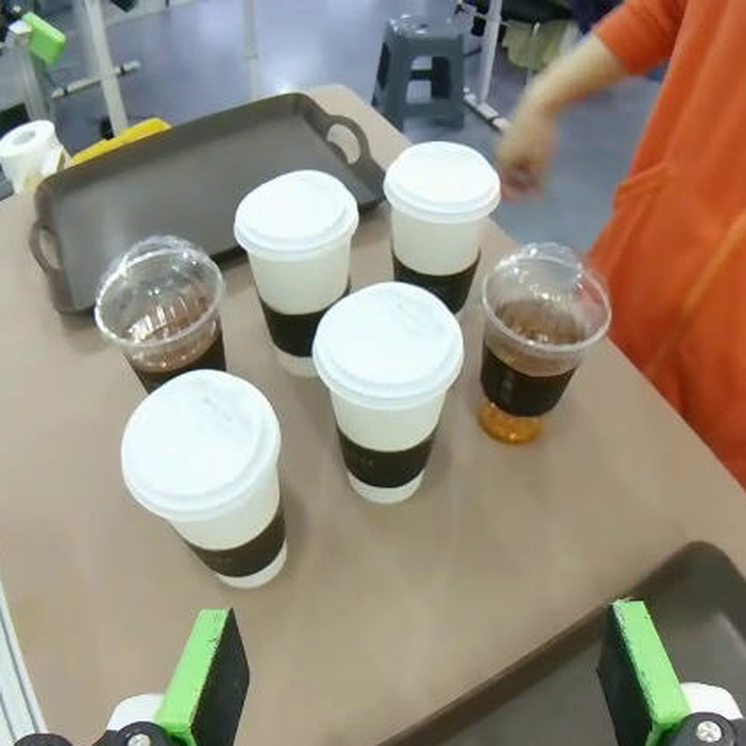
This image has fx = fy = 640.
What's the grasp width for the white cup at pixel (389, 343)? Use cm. Close to 8.3 cm.
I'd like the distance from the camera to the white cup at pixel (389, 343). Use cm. Its depth is about 37.0 cm.
